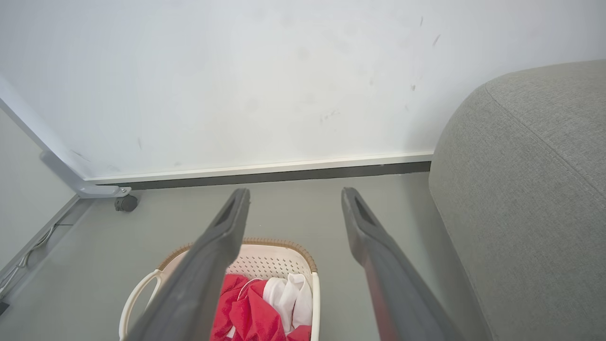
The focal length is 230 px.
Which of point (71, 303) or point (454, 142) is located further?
point (71, 303)

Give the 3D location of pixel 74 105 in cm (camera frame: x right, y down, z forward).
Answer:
(-64.5, -22.8, 62.3)

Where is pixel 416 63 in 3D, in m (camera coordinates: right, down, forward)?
(0.231, -0.255, 0.475)

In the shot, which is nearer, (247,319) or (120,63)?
(247,319)

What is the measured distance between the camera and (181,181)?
78.8 cm

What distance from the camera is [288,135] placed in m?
0.62

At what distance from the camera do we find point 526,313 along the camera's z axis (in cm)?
23.3

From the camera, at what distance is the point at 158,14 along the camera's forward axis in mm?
456

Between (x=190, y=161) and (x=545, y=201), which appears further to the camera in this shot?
(x=190, y=161)

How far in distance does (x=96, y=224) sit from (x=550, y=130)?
1.10 m

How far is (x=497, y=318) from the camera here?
28.5cm

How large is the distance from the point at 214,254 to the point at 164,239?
0.70 metres

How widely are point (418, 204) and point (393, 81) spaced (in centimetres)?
30.4

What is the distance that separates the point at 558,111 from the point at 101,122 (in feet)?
3.17

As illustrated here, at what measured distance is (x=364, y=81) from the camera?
512mm

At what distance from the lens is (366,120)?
1.876ft

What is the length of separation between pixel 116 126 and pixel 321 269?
0.70m

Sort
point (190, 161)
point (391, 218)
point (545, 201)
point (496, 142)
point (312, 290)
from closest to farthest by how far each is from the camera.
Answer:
point (545, 201) < point (496, 142) < point (312, 290) < point (391, 218) < point (190, 161)

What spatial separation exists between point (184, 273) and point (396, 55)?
543 millimetres

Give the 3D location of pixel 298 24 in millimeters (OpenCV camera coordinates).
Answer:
(-12, -317, 450)

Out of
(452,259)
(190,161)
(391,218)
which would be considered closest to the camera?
(452,259)

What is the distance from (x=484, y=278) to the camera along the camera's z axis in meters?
0.31

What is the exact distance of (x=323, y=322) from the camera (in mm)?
452
